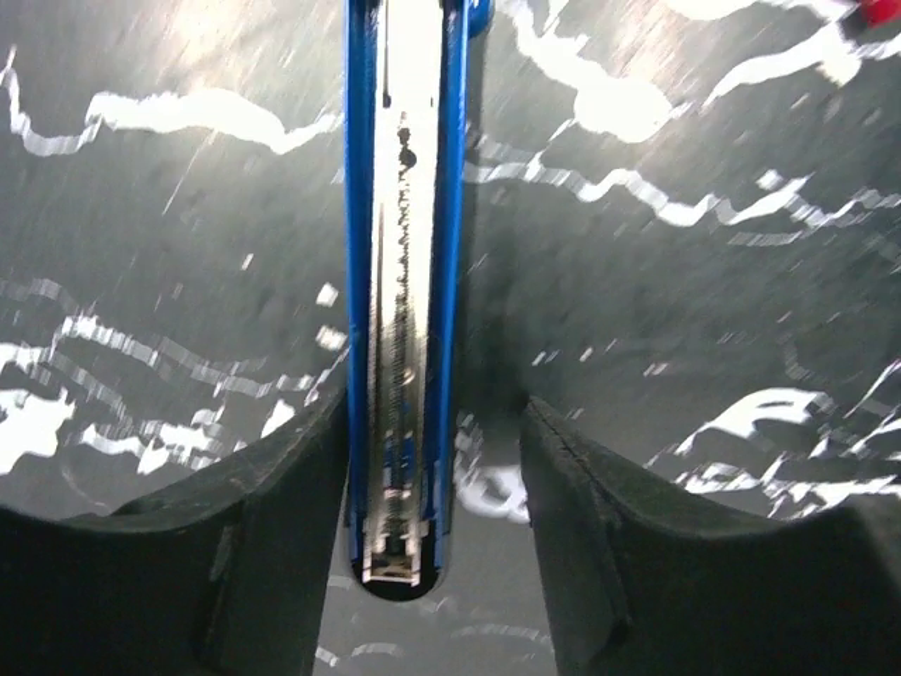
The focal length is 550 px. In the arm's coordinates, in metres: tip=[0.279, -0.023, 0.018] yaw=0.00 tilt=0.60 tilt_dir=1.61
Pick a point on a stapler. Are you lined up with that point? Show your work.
Stapler: at (408, 45)
Spot straight below the gripper: (433, 411)
Offset right in the picture ≈ -0.005 m
Offset up in the picture ≈ 0.089 m
Picture right, in the arm's axes = (cos(yaw), sin(yaw)) = (cos(0.00), sin(0.00)) = (1.000, 0.000)
Picture up, in the arm's axes = (-sin(yaw), cos(yaw)) = (0.000, 1.000)
Move = offset right · picture right + offset up · picture up = -0.005 · (1.000, 0.000) + 0.089 · (0.000, 1.000) = (-0.005, 0.089) m
Target = tip + move = (0.279, -0.023) + (-0.005, 0.089) = (0.274, 0.066) m
Distance to move = √((-0.005)² + 0.089²) = 0.089 m
Lined up (within 0.02 m)? 0.089 ≥ 0.02, so no
